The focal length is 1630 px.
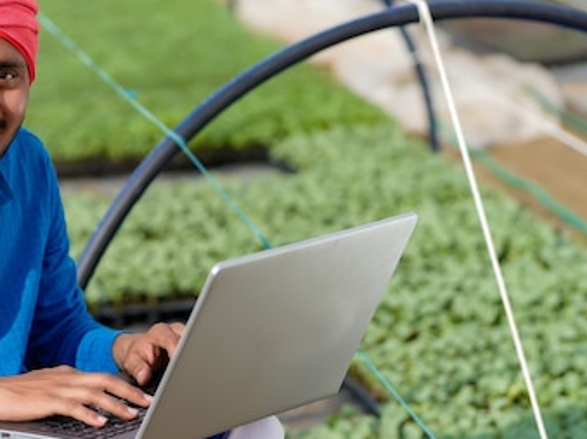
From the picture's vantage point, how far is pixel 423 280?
540 cm

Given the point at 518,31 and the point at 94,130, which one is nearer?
the point at 94,130

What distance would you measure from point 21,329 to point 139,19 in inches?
254

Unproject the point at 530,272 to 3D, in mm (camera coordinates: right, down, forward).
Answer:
(786, 175, 5453)

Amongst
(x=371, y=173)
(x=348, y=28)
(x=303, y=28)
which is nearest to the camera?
(x=348, y=28)

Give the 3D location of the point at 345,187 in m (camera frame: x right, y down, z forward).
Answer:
(0.20, -0.12, 6.26)

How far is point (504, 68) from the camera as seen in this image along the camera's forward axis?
778 cm

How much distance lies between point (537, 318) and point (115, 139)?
7.97 ft

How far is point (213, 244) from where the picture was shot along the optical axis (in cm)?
566

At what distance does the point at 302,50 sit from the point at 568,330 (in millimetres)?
1552

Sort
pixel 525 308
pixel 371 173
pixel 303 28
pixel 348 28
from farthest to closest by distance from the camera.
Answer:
pixel 303 28
pixel 371 173
pixel 525 308
pixel 348 28

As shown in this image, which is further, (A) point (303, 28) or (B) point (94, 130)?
(A) point (303, 28)

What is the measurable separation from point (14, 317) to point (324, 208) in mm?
3366

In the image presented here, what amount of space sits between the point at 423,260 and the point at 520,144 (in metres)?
1.72

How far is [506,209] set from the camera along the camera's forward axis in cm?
604

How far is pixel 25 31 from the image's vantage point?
2486 mm

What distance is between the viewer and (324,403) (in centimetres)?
476

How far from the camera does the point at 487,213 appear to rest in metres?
5.96

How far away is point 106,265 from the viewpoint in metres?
5.47

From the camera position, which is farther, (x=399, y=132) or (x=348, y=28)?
(x=399, y=132)

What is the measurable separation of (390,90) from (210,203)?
1670mm

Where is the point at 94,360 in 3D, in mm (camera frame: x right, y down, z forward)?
(-348, 247, 2831)

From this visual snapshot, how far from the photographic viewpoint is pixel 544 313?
16.7 ft
